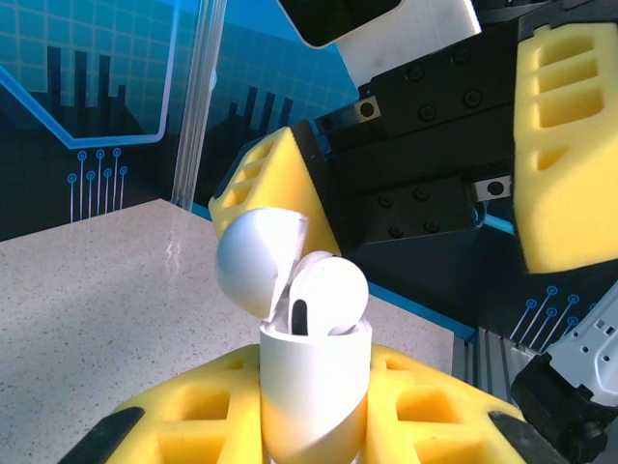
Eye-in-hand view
the surface at 277,333 depth - 67 mm
the surface at 491,267/the surface at 14,212 farther from lens - the surface at 491,267
camera distance the surface at 435,267 minus the surface at 436,379 - 674 mm
camera range to the surface at 267,62 - 766 mm
camera range to the surface at 287,88 - 767 mm
